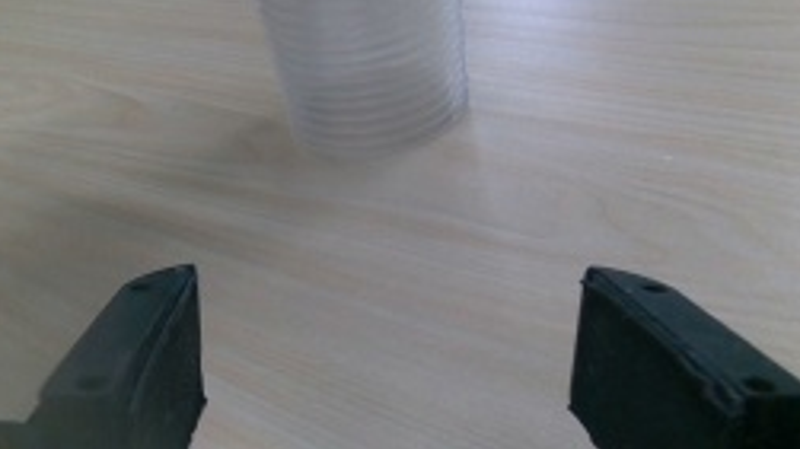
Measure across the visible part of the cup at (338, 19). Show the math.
Real size: about 6.4 cm
Opposite edges: (267, 26), (457, 10)
Size in pixels = sqrt((457 - 267)^2 + (26 - 10)^2) = 191 px
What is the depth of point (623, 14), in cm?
28.8
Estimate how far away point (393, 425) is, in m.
0.165
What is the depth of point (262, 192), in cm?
24.7
